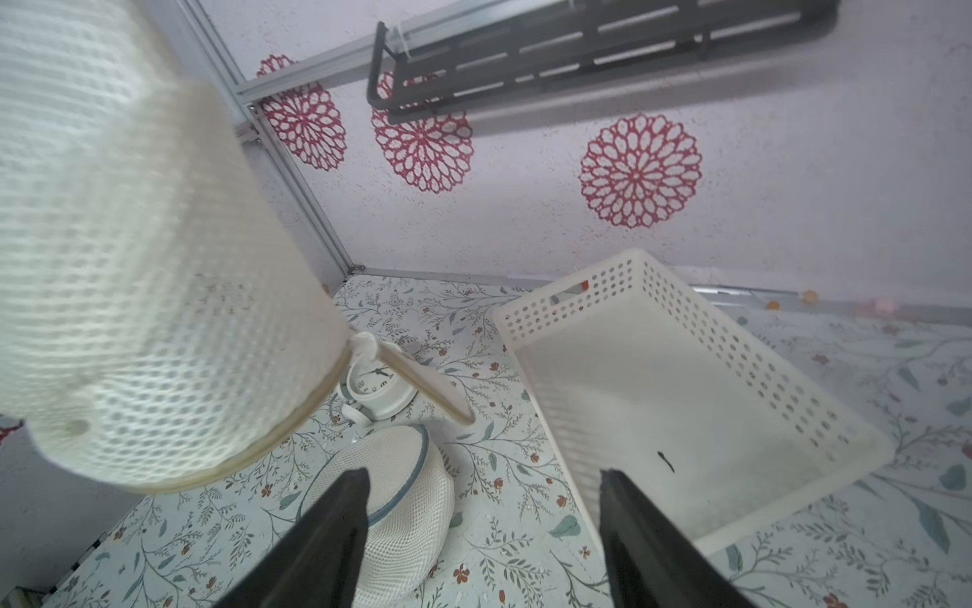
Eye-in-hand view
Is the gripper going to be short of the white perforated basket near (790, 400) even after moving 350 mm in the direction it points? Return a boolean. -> False
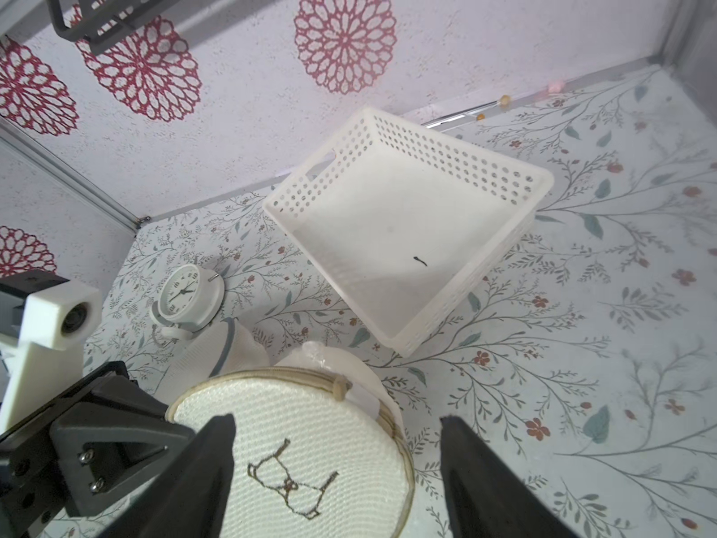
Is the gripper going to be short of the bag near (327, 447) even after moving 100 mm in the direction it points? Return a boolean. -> False
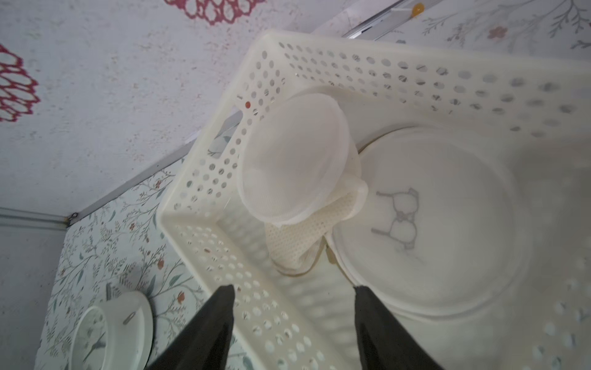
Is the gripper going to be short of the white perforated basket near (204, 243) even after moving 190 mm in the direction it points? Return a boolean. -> False
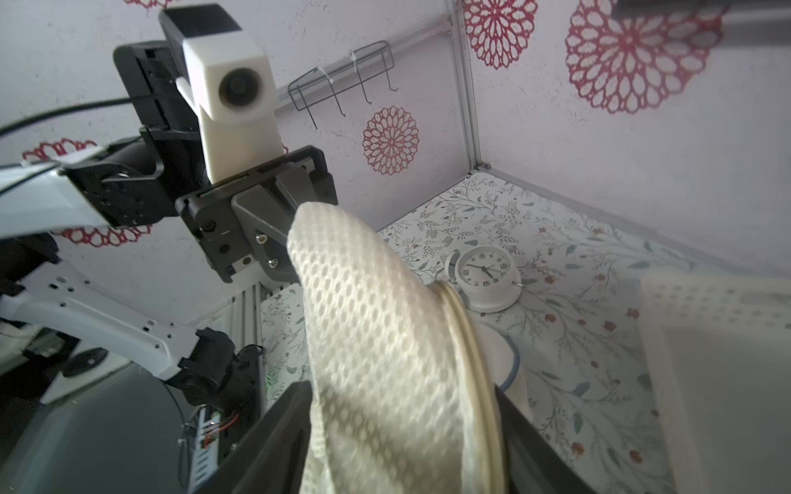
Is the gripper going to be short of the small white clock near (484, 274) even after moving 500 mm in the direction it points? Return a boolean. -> False
